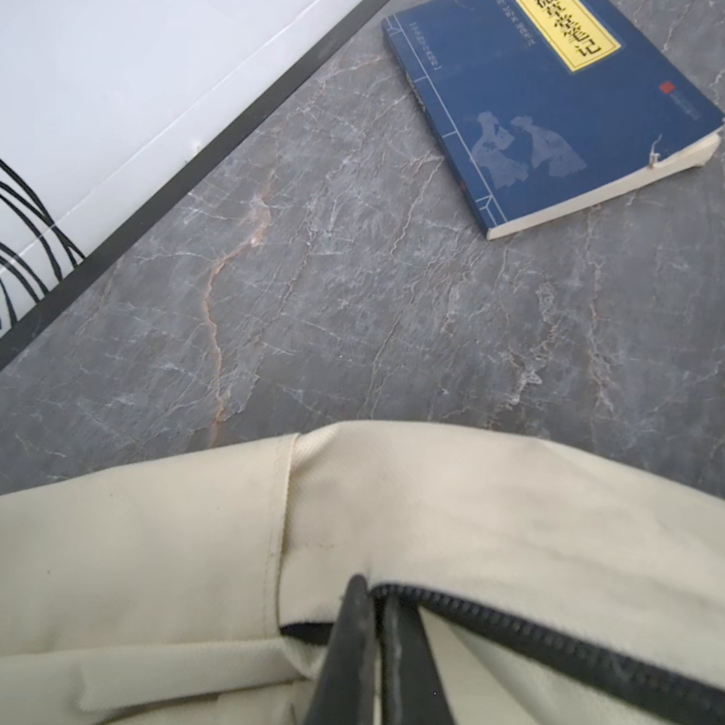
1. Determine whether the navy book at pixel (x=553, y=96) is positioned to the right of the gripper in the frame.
Yes
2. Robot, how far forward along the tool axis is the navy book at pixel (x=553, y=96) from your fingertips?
9.4 in
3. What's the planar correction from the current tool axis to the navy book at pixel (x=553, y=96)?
Right by 4.1 in, up by 3.2 in
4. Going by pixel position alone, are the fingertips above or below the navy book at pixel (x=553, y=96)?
Below
